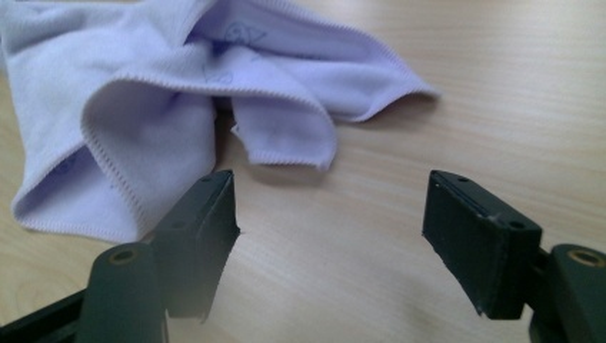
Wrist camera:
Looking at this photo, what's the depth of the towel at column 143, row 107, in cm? 17.5 cm
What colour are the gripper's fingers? The gripper's fingers are black or very dark grey.
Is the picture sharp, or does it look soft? The picture looks somewhat soft and grainy, without crisp fine detail.
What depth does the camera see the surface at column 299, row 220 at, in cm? 16.9 cm
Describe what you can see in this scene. A crumpled pale lavender cloth with stitched edges lies on a light wood-grain surface, towards the upper left. Two dark gripper fingers reach in from the lower left and lower right, with a gap between them. The rest of the visible surface is bare.
